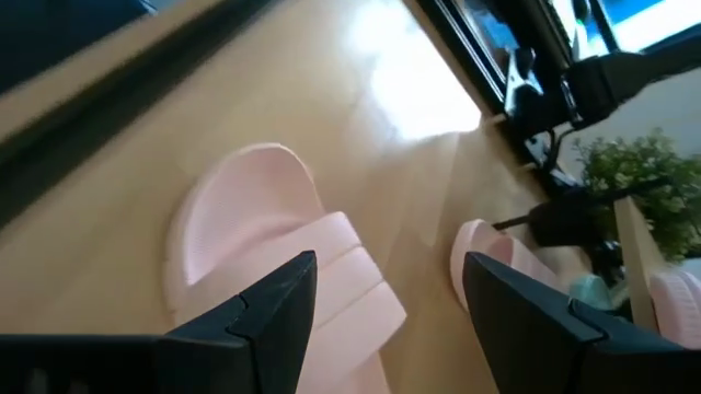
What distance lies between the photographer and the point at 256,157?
0.193 metres

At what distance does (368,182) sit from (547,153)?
43.1 cm

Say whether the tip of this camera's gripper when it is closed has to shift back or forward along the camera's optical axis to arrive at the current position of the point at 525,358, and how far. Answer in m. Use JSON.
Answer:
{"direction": "back", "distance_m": 0.040}

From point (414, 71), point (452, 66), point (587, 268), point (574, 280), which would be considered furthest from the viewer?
point (587, 268)

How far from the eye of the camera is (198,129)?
0.663ft

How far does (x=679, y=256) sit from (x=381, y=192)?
15.51 inches

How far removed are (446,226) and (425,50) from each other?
23.2 cm

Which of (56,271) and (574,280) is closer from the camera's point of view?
(56,271)

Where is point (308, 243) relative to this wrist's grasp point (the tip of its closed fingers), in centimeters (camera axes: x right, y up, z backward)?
(-3.2, -0.2, -6.4)

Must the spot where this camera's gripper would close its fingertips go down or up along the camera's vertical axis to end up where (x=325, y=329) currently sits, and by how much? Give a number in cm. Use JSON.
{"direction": "down", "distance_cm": 3.8}

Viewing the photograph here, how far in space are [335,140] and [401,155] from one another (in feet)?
0.281

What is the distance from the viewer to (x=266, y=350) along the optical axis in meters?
0.065

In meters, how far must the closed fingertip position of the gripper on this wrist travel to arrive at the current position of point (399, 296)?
0.185

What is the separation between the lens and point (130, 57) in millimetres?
177

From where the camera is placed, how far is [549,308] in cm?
6.6

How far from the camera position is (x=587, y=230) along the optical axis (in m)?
0.468

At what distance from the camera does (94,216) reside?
0.157 meters

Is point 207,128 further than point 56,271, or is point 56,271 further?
point 207,128

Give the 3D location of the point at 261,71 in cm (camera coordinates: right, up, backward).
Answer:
(-6.5, 9.0, -24.7)

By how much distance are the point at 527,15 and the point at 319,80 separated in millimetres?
617

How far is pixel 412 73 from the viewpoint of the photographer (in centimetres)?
40.6

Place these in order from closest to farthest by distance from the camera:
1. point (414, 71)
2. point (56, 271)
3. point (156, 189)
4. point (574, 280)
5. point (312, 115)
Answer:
point (56, 271) < point (156, 189) < point (312, 115) < point (414, 71) < point (574, 280)

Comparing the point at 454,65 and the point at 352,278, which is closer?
the point at 352,278

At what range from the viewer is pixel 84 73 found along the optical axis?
162 mm

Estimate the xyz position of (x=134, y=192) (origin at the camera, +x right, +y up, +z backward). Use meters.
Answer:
(-0.107, 0.004, -0.171)

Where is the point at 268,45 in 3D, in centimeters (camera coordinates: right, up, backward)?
(-6.2, 11.4, -25.9)

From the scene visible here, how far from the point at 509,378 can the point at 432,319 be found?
0.791ft
